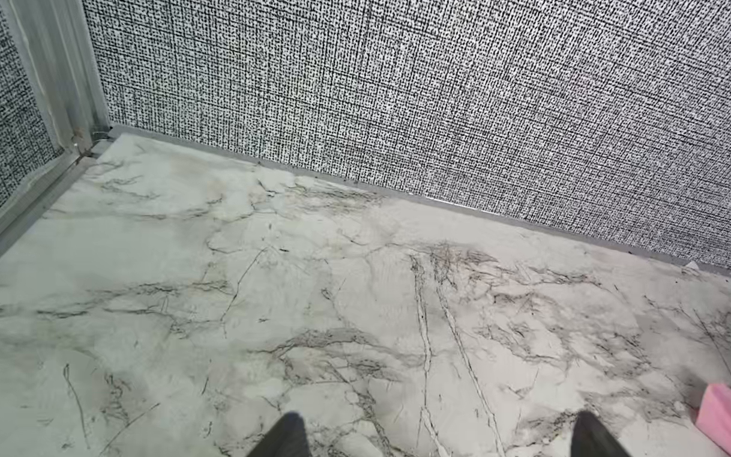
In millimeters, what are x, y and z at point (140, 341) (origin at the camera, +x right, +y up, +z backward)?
(-164, -78, -342)

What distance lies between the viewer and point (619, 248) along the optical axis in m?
0.519

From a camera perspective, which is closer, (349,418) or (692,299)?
(349,418)

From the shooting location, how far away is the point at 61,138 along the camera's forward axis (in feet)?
1.633

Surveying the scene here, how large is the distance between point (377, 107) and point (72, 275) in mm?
315

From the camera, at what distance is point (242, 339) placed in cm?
35.5

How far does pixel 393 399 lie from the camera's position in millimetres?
339

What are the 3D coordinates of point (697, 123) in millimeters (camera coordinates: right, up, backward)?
(408, 120, -426)

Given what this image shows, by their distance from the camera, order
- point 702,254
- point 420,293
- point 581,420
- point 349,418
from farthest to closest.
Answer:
point 702,254 > point 420,293 > point 349,418 > point 581,420

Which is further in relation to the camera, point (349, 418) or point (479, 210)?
point (479, 210)

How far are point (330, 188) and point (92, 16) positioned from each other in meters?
0.284

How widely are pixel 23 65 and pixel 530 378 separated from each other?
1.846 feet

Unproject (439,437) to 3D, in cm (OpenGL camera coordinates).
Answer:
(6.2, -15.5, -32.5)

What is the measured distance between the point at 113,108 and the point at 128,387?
323 millimetres

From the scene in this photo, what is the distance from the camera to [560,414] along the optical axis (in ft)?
1.148

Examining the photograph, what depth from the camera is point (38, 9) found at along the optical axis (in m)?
0.415

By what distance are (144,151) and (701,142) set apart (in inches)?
25.82

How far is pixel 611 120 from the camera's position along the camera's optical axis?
441mm

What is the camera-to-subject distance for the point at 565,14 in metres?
0.374

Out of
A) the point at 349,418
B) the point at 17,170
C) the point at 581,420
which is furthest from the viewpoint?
the point at 17,170

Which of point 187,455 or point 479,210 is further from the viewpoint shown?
point 479,210

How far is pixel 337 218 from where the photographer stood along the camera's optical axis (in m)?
0.458

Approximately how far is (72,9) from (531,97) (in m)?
0.471
